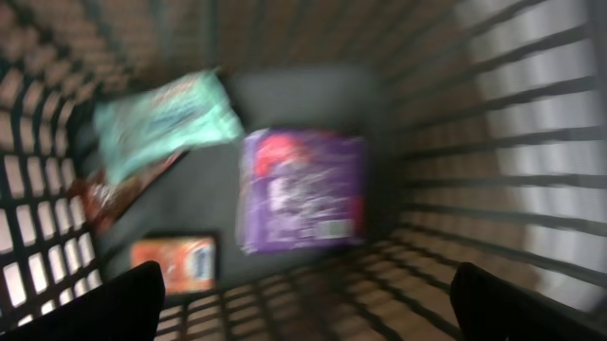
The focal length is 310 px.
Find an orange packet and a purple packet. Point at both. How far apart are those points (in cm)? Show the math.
Orange packet: at (184, 255), depth: about 30.5 cm
Purple packet: at (300, 209), depth: about 31.2 cm
Offset across the image: about 12.3 cm
Depth offset = 31.2 - 30.5 = 0.7 cm
Distance = sqrt(offset across the image^2 + depth offset^2) = sqrt(12.3^2 + 0.7^2) = 12.3 cm
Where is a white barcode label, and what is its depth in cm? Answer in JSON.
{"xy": [334, 228], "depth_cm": 32.3}
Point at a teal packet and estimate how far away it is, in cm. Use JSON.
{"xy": [167, 119], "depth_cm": 28.3}
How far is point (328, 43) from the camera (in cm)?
31.6
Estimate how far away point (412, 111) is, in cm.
36.5
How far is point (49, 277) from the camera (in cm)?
23.0
